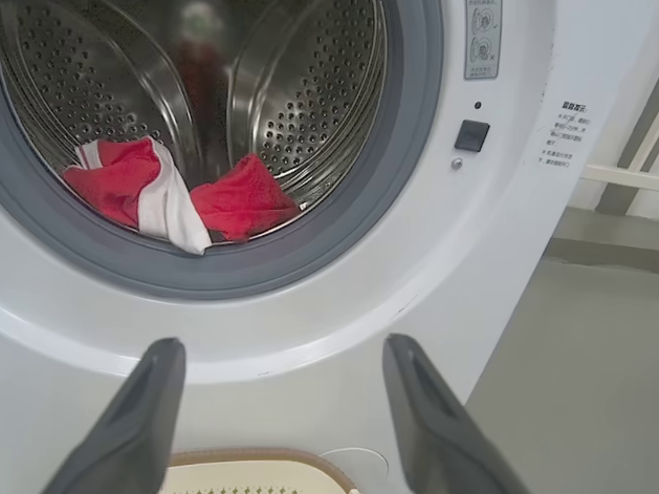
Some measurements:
Centring the white cloth at <168, 215> horizontally in the photo means moving it to the right.
camera-frame move from the white cloth at <168, 215> to the red garment at <242, 205>: 0.06 metres right, 0.01 metres up and 0.01 metres forward
